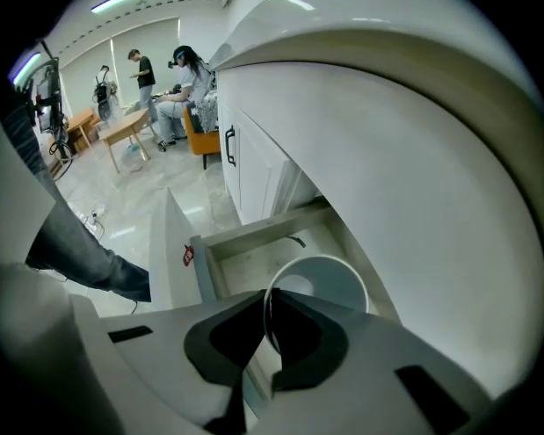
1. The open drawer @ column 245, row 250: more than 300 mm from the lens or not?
No
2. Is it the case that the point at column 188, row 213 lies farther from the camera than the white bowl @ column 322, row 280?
Yes
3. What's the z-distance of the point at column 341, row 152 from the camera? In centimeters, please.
7.9
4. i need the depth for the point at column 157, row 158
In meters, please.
1.105
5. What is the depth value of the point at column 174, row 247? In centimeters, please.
8.5
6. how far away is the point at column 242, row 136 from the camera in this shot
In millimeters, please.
276
